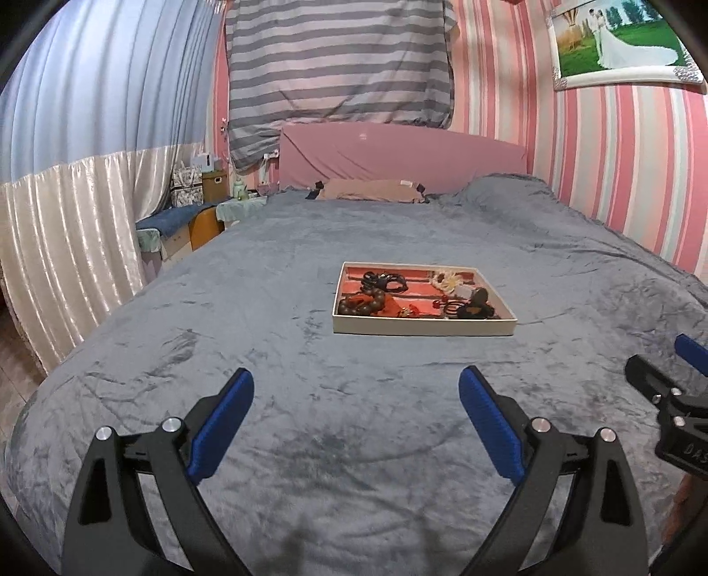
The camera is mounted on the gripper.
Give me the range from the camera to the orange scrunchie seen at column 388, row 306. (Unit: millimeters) 488 millimeters
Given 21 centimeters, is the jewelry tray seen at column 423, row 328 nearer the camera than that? no
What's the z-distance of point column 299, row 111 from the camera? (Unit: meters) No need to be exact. 1.74 meters
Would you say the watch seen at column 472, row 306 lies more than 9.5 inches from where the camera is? yes
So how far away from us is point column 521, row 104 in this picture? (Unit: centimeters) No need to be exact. 160 centimeters
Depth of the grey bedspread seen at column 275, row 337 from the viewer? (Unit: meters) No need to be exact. 0.43 meters
